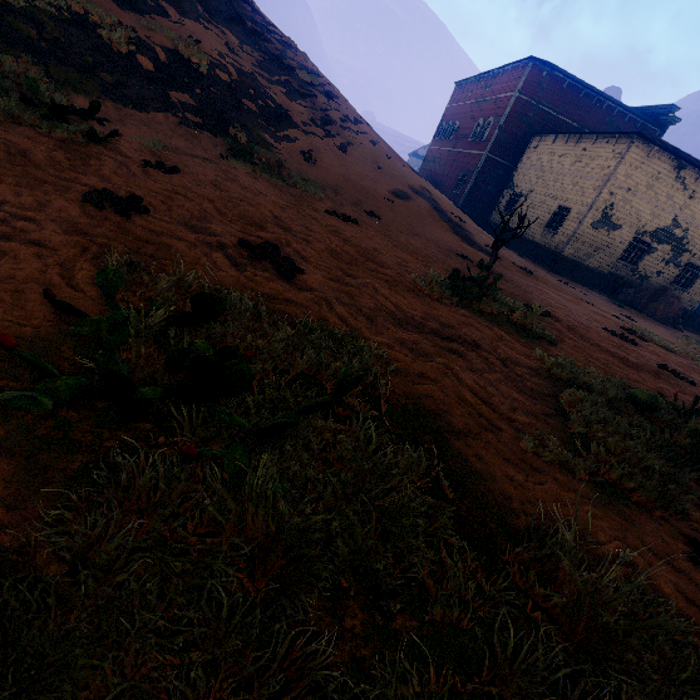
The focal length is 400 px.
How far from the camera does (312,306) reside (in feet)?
12.6

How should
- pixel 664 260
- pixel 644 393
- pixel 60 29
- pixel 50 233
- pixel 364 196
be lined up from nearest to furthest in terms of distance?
1. pixel 50 233
2. pixel 644 393
3. pixel 60 29
4. pixel 364 196
5. pixel 664 260

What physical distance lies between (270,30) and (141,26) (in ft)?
31.9

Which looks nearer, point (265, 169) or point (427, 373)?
point (427, 373)

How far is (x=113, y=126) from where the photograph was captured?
320 inches

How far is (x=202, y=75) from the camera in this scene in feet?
40.8

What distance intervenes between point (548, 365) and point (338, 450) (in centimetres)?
412

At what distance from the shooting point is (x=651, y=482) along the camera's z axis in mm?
2991

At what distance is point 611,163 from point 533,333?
65.9ft

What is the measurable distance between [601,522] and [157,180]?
21.3ft

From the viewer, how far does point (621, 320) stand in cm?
1369

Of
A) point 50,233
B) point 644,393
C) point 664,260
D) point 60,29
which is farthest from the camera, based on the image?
point 664,260

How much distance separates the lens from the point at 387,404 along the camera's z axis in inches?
101

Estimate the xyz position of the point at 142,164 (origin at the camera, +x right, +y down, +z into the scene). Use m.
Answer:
(-3.31, -2.93, 6.37)

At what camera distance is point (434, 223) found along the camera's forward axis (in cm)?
1509

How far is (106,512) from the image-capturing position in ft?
4.36

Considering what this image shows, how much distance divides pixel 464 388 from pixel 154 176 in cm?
551

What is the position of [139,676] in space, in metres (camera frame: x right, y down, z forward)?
(-0.56, 0.86, 1.02)

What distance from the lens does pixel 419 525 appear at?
1.80 m

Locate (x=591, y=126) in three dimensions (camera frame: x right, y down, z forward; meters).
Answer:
(17.62, -16.34, 30.53)

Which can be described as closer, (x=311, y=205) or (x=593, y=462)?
(x=593, y=462)

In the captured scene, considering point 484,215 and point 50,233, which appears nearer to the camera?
point 50,233

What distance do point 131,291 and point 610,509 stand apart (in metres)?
3.64
